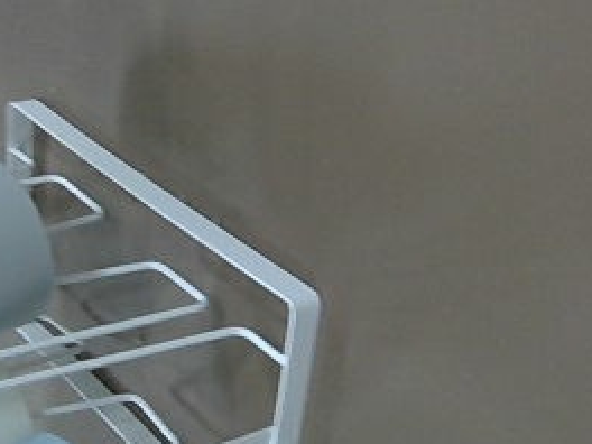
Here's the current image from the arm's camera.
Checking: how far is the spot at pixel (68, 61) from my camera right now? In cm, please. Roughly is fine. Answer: Roughly 50 centimetres.
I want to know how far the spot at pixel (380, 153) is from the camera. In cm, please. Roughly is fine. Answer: That's 35 centimetres.
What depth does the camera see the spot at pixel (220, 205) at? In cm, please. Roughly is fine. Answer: I'd estimate 42 centimetres.
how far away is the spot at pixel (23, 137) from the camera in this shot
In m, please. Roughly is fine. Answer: That's 0.54 metres.
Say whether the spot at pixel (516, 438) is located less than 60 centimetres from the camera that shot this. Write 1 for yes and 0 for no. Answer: 1
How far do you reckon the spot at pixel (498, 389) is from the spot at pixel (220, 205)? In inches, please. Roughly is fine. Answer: That's roughly 6 inches.
